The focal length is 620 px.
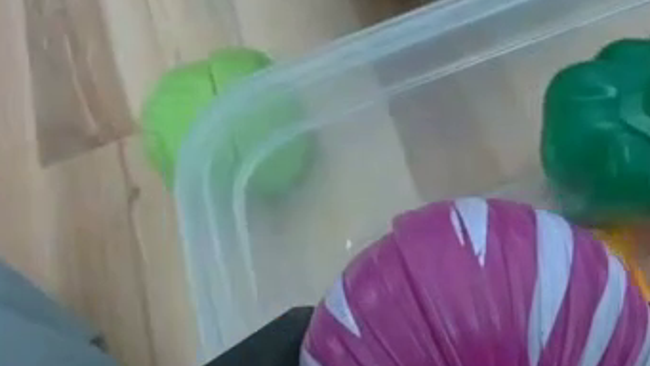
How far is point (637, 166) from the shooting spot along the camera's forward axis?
0.14 metres

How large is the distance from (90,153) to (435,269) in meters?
0.20

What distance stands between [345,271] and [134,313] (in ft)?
0.49

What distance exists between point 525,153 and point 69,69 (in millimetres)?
182

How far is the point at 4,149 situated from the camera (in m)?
0.26

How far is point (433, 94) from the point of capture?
21.6 cm

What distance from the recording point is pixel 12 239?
242 millimetres

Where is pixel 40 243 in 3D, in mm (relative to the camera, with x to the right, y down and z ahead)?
(-101, 22, 238)

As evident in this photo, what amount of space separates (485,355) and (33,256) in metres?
0.21

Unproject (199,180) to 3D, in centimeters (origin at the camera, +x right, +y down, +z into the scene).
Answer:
(-2.8, 0.0, 14.7)

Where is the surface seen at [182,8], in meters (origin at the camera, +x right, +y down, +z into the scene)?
(-0.055, -0.069, 0.261)

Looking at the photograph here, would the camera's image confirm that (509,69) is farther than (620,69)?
Yes

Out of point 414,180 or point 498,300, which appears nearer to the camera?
point 498,300

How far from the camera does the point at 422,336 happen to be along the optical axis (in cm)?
7.2

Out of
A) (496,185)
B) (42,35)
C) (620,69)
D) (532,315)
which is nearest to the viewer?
(532,315)

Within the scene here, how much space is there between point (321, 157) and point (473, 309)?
0.15 meters

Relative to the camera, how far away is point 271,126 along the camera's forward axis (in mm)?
156

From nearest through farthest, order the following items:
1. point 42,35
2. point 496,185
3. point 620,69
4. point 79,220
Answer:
1. point 620,69
2. point 496,185
3. point 79,220
4. point 42,35

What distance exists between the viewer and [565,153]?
0.488 ft

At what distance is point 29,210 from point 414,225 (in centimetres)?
20.1

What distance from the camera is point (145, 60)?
257 mm

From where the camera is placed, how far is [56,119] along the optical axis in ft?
0.84

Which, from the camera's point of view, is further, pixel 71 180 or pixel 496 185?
pixel 71 180
